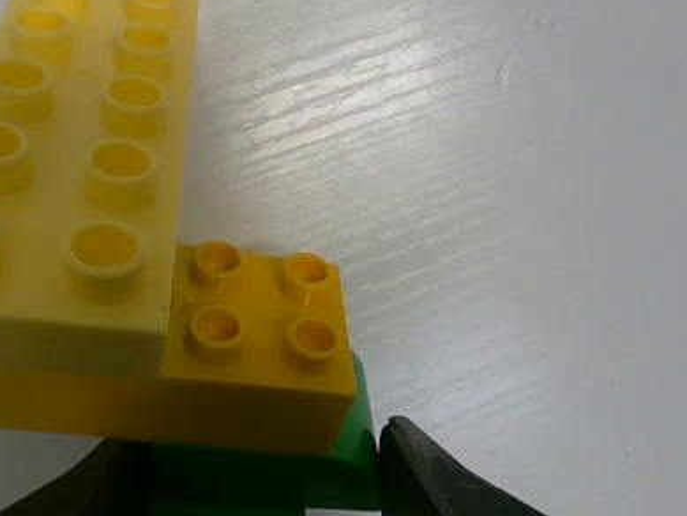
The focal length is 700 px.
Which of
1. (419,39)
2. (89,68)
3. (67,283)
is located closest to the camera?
(67,283)

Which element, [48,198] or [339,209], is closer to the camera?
[48,198]

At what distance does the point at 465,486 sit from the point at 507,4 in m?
0.111

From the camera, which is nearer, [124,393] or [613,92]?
[124,393]

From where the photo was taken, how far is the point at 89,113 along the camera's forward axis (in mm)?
98

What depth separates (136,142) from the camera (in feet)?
0.317

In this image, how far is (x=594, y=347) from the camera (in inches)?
7.20

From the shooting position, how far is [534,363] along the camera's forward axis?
0.179 metres

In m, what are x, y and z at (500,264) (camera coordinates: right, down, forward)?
(0.038, 0.002, 0.173)

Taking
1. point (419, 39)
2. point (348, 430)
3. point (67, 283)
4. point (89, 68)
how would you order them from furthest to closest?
point (419, 39), point (348, 430), point (89, 68), point (67, 283)

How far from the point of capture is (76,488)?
0.313ft

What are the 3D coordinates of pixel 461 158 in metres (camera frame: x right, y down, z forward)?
(0.027, -0.023, 0.167)

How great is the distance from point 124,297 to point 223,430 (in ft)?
0.150

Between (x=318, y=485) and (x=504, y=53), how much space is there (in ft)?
0.342

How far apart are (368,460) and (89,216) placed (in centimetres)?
7.5

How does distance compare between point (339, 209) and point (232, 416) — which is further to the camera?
point (339, 209)

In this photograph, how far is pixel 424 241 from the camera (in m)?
0.167

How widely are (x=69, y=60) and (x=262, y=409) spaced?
62 mm

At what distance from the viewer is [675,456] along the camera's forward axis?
0.639 feet

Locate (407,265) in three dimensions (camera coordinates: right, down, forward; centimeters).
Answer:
(1.5, 0.2, 16.7)

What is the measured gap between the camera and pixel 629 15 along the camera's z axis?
0.564 ft

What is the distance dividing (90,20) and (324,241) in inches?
2.72

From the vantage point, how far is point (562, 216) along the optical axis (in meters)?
0.175
